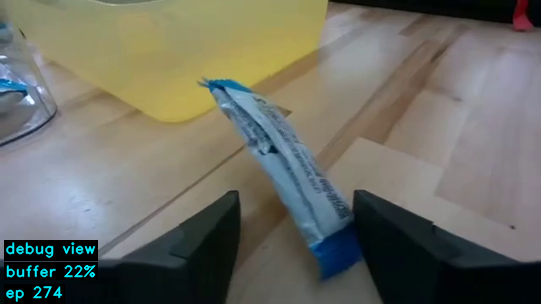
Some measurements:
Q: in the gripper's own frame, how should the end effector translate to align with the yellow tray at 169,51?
left 6.0 centimetres and up 5.7 centimetres

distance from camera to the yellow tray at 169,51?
13.0 centimetres

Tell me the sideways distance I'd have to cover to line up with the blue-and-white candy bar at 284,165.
left 0.6 centimetres

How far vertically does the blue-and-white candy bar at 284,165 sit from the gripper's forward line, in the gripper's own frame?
up 1.9 centimetres

